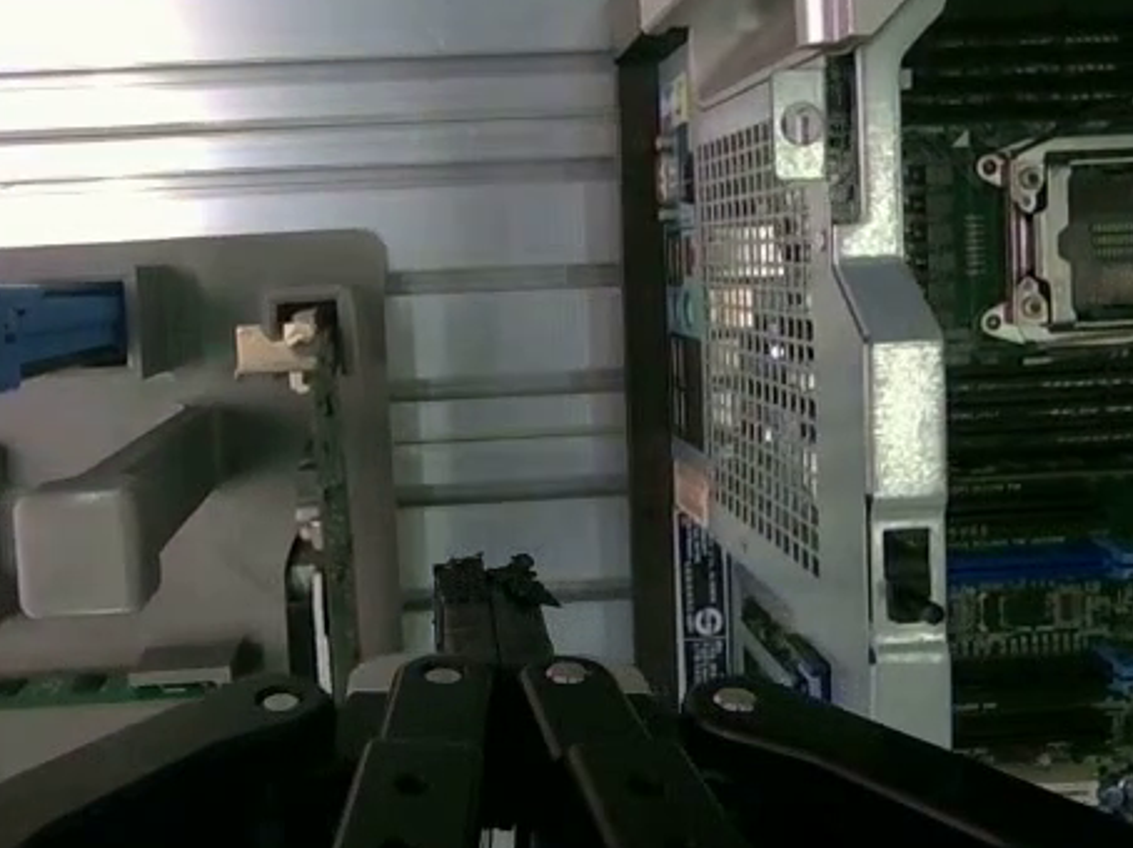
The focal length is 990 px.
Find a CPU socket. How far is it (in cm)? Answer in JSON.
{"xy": [1119, 220], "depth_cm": 35.0}
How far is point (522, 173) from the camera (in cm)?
36.5
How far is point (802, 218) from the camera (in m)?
0.231
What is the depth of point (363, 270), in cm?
36.1
